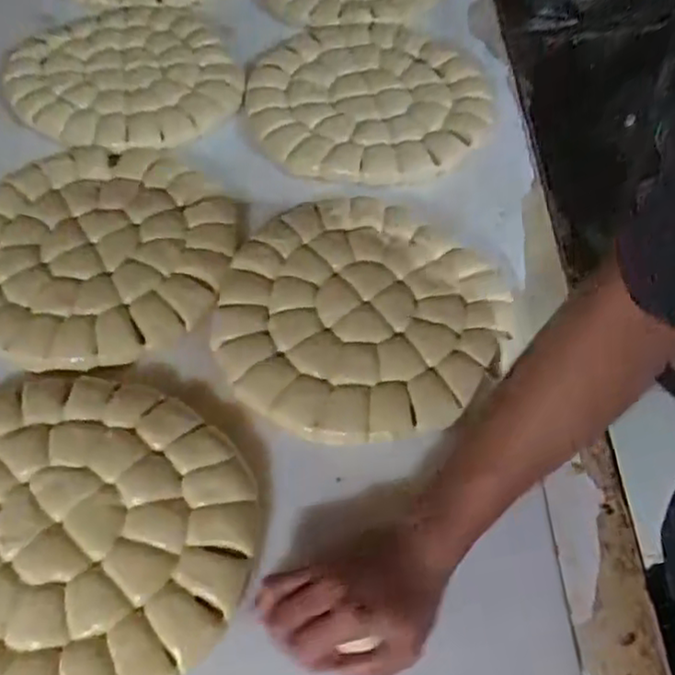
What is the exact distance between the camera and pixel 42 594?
51.0 cm

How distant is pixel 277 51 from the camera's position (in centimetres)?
92.9

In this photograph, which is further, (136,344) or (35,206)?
(35,206)

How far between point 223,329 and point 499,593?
0.335 m

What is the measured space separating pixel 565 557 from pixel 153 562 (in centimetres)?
32.2

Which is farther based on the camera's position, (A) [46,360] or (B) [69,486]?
(A) [46,360]

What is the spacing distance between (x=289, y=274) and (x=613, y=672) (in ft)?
1.449

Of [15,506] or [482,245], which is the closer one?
[15,506]

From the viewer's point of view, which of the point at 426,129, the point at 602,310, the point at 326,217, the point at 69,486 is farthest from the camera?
the point at 426,129

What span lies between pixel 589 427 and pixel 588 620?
159 millimetres

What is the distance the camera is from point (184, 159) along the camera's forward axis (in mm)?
796

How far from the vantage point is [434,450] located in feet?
1.944

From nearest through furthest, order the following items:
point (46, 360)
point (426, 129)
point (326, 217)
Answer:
point (46, 360)
point (326, 217)
point (426, 129)

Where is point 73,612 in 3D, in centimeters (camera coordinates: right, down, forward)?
(-19.4, 20.2, 50.3)

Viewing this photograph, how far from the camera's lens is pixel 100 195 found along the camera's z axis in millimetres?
742

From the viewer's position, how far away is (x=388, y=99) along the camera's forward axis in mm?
851

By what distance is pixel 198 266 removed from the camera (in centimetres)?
69.1

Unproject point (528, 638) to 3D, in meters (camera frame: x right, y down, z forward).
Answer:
(0.144, 0.227, 0.516)

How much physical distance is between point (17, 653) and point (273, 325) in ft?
1.095

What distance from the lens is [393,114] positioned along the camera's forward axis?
83.3 centimetres

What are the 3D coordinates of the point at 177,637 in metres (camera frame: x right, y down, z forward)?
(-0.115, 0.217, 0.495)

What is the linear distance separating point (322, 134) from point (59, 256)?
33.8 cm

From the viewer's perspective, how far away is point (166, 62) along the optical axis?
2.973 feet
